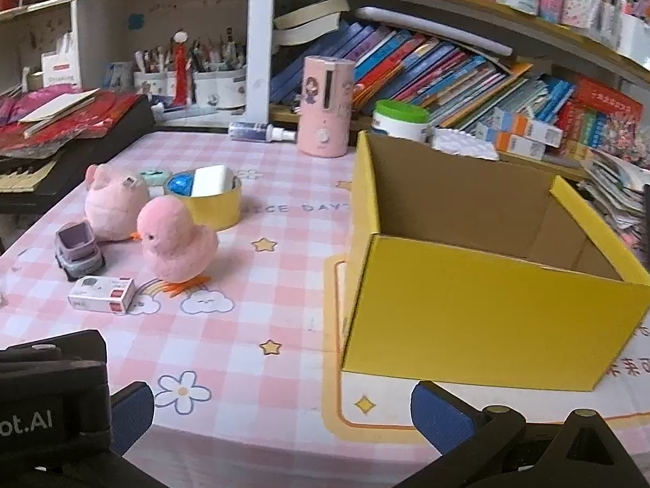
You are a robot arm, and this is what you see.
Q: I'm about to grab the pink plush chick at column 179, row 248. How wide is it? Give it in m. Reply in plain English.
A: The pink plush chick at column 179, row 248 is roughly 0.058 metres across.
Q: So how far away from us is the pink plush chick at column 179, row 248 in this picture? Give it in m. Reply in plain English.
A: The picture puts the pink plush chick at column 179, row 248 at a depth of 0.322 metres.
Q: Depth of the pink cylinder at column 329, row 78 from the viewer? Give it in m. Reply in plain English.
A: The pink cylinder at column 329, row 78 sits 0.559 metres from the camera.
